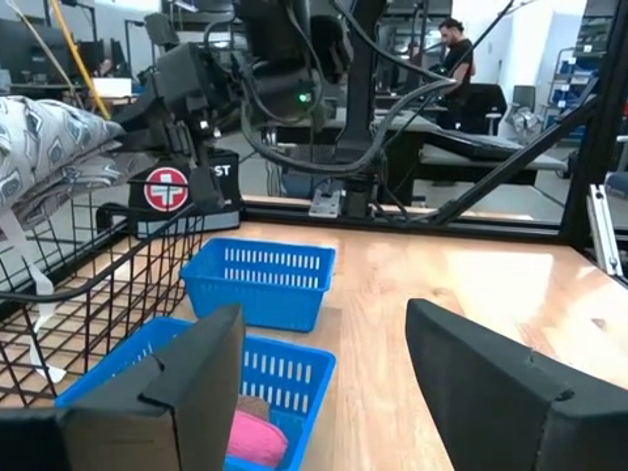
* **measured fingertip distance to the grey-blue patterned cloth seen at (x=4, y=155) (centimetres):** 27.1
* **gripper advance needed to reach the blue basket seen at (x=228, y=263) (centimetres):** 37.7
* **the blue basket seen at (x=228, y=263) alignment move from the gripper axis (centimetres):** 8.2 to the left, 14.7 down
